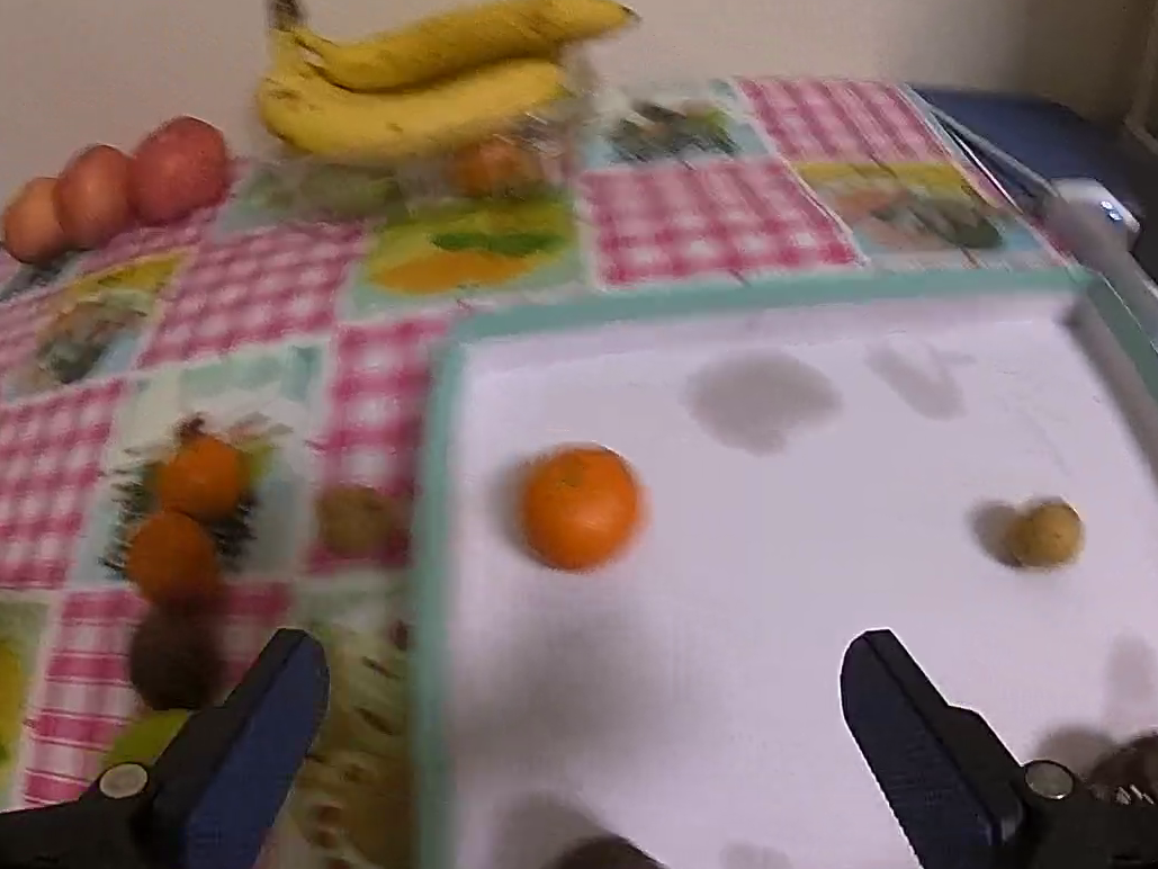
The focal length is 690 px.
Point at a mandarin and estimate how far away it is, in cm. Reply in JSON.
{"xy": [580, 505], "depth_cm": 20.2}
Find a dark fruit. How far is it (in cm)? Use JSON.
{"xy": [168, 661], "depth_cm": 18.9}
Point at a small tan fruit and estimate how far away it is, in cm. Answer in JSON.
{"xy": [1042, 532], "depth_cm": 18.8}
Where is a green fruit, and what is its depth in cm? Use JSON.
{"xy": [150, 734], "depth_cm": 16.5}
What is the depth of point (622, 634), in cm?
20.7
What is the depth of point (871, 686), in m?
0.096
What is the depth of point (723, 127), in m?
0.411
